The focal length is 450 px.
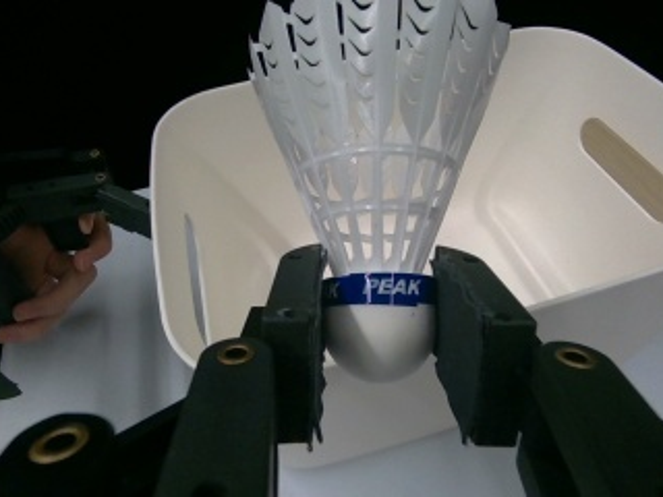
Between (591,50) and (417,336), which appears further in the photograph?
(591,50)

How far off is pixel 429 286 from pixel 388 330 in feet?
0.042

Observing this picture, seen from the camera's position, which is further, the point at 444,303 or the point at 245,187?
the point at 245,187

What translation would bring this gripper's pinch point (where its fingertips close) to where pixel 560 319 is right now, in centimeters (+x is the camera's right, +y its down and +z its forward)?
(7.7, 2.0, 5.6)

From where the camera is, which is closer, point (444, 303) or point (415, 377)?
point (444, 303)

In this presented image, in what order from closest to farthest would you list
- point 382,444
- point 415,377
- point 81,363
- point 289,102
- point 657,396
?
point 289,102
point 415,377
point 382,444
point 657,396
point 81,363

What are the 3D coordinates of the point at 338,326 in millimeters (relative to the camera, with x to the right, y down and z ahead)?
(2, 16, 93)

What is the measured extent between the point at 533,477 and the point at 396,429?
175 millimetres

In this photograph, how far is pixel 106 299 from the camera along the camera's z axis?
344 millimetres

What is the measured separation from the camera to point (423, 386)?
0.615 feet

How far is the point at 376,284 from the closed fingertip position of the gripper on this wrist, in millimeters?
21

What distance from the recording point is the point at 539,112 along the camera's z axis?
1.029ft

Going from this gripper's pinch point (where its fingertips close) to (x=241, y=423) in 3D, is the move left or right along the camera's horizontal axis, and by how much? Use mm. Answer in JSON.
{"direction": "left", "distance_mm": 20}

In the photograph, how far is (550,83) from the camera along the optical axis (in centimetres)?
30.0

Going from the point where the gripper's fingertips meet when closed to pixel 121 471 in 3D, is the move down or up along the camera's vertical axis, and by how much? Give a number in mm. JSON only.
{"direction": "down", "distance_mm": 22}

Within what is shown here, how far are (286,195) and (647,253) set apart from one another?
0.743ft

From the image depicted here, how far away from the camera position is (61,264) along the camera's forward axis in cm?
27.8

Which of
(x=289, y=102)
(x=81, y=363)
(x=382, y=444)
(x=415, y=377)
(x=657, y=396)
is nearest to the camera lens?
(x=289, y=102)

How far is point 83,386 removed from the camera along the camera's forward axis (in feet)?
0.987

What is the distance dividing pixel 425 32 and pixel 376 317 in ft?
0.177

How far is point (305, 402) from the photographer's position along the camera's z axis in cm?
7.4

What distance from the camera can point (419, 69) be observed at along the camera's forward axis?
80mm

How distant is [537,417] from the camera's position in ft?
0.222

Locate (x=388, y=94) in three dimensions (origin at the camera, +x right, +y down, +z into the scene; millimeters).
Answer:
(10, -28, 81)

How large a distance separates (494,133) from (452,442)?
217 millimetres

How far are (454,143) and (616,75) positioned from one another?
9.05 inches

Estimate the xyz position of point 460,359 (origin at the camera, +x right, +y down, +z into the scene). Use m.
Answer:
(0.023, 0.020, 0.080)
